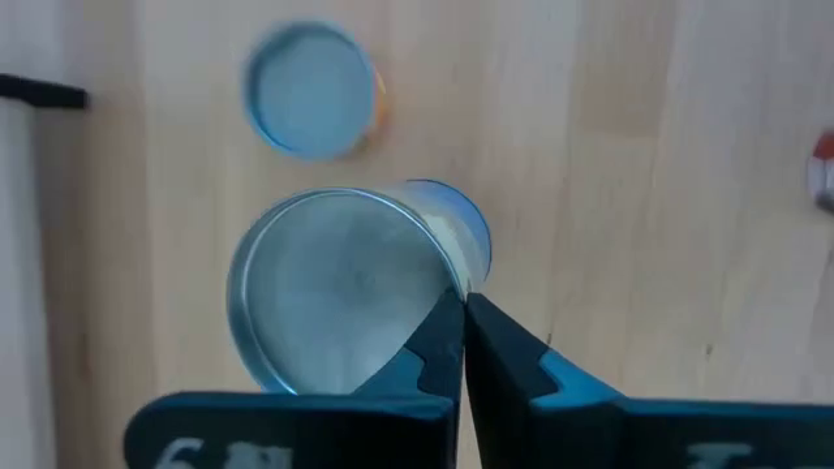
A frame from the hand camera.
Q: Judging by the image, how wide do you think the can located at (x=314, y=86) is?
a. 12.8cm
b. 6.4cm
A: b
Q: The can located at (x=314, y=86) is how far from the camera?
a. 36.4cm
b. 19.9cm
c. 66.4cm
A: b
